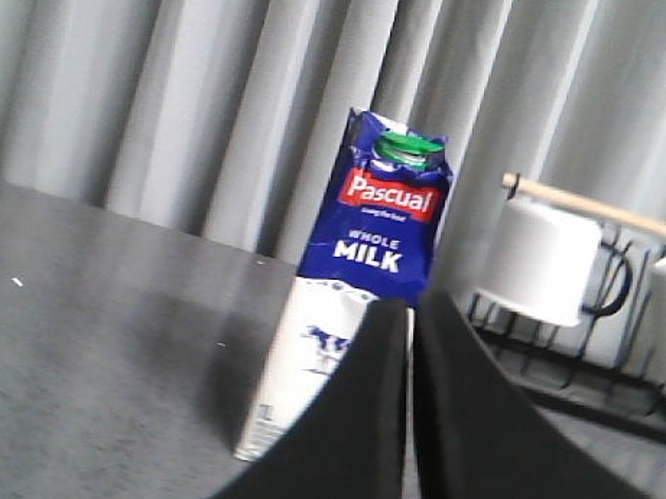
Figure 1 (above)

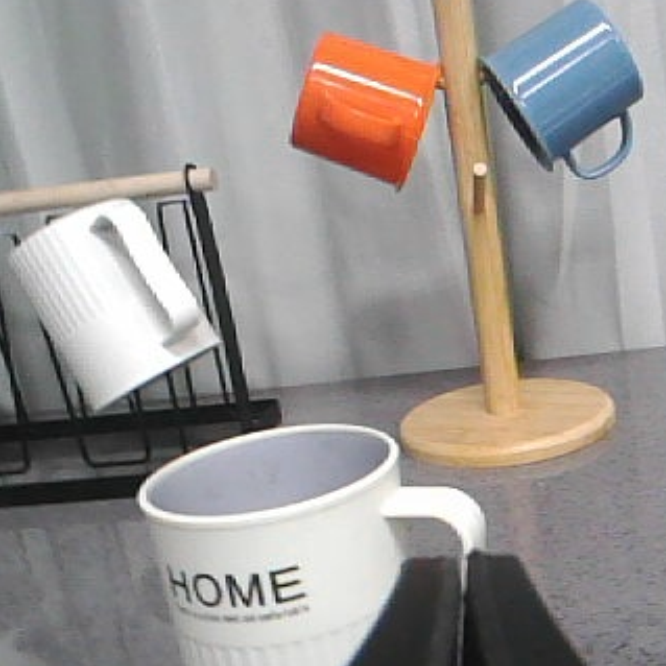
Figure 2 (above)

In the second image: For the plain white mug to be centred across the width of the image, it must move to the right.
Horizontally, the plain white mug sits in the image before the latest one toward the right.
